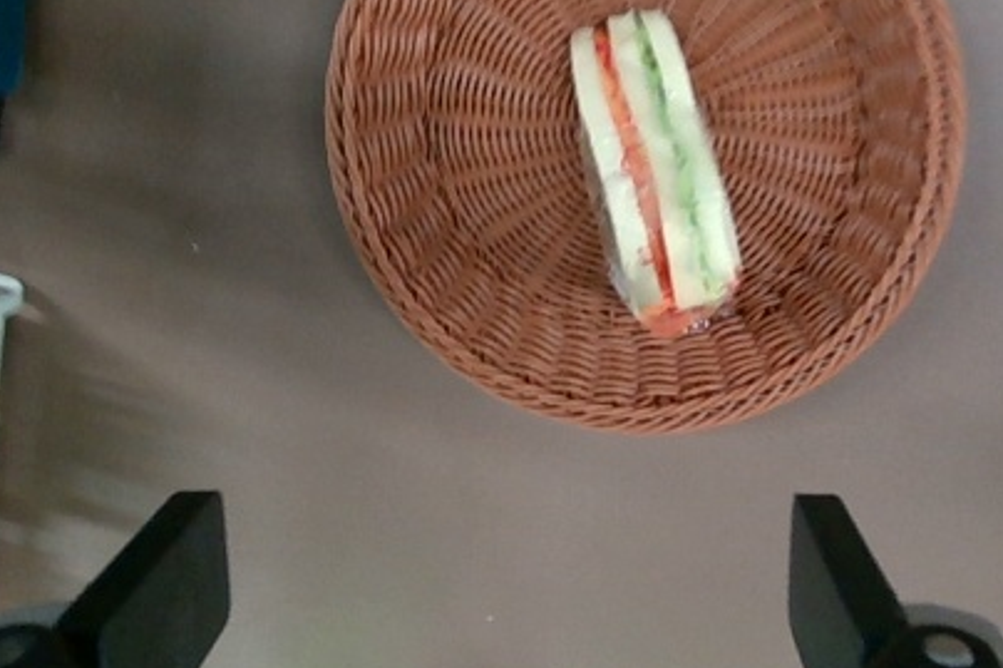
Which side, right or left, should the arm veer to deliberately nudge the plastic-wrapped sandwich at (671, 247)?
Right
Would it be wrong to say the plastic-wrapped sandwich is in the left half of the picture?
Yes
